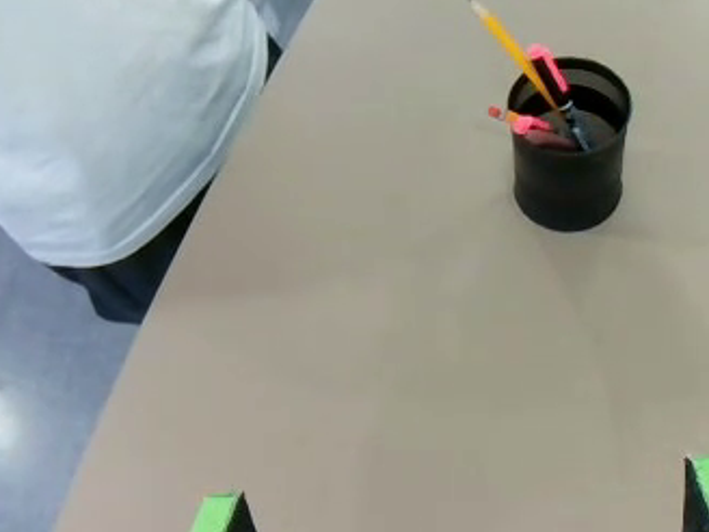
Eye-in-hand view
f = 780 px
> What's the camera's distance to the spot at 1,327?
1827 millimeters
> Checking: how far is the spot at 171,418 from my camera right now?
565 millimeters
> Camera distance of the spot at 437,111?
637 millimeters
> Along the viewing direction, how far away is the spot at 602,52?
631 millimeters
